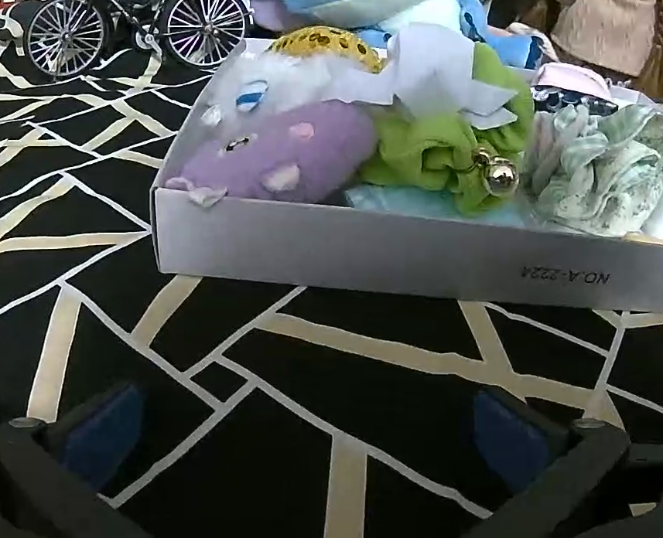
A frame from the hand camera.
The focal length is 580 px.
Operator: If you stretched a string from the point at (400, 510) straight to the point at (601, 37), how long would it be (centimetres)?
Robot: ~41.2 cm
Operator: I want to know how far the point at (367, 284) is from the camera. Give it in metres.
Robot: ~0.206 m
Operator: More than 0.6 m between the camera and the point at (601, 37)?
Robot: no
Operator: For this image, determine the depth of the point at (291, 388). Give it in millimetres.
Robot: ~169 mm
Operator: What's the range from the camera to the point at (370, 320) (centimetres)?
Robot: ~19.7 cm
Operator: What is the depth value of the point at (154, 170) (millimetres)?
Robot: ~268 mm
